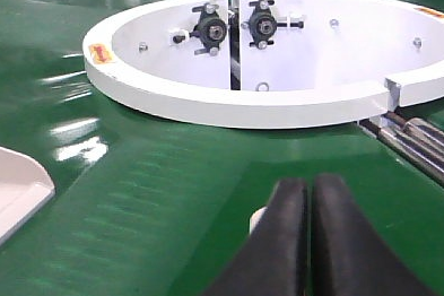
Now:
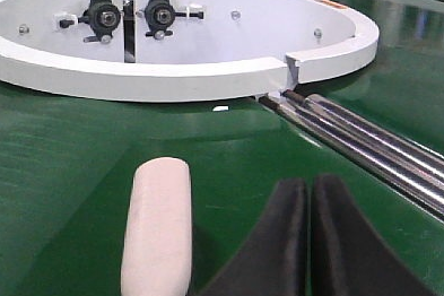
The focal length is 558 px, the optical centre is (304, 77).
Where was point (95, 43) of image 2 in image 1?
[205, 55]
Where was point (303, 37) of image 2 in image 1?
[402, 46]
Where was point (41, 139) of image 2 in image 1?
[164, 168]
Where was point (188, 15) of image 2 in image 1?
[288, 25]
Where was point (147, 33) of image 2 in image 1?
[251, 43]
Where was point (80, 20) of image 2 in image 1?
[191, 35]
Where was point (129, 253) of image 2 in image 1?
out of view
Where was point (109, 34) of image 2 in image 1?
[216, 46]
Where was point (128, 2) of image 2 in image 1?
[233, 14]
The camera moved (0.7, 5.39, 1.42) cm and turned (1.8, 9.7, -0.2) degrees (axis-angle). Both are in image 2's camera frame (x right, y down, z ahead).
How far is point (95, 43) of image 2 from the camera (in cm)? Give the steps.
Same point in image 1: (205, 55)
Lens distortion: small
Without the rotation = (205, 55) rotated by (-1.8, -9.7, 0.2) degrees = (104, 71)
Parallax in y = 71 − 43 = 28 px
Pixels from centre = 71 − 77 = -6 px
Depth = (focal length × move down − pixels from centre × move ahead) ÷ parallax = (558 × 5.39 − (-6) × 1.42) ÷ 28 = (3007.62 − (-8.52)) ÷ 28 = 3016.14 ÷ 28 = 107.7 cm
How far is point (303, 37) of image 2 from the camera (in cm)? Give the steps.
Same point in image 1: (402, 46)
Lens distortion: small
Without the rotation = (402, 46) rotated by (-1.8, -9.7, 0.2) degrees = (307, 64)
Parallax in y = 64 − 37 = 27 px
Pixels from centre = 64 − 77 = -13 px
Depth = (focal length × move down − pixels from centre × move ahead) ÷ parallax = (558 × 5.39 − (-13) × 1.42) ÷ 27 = (3007.62 − (-18.46)) ÷ 27 = 3026.08 ÷ 27 = 112.1 cm
